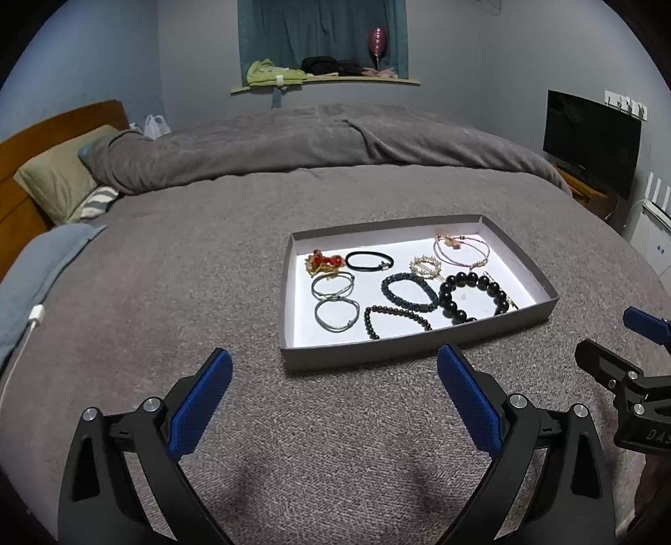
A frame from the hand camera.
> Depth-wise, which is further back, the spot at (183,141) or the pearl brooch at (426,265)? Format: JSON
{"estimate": "spot at (183,141)"}
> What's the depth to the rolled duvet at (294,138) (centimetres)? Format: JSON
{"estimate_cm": 67.3}
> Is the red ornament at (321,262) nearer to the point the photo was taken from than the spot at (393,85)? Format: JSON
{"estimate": true}
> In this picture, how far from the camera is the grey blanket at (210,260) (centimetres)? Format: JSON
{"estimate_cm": 36.0}
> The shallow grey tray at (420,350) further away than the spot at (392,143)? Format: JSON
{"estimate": false}
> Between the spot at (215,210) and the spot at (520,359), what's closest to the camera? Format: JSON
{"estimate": "spot at (520,359)"}
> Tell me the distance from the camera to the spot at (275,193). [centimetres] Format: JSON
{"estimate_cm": 54.9}
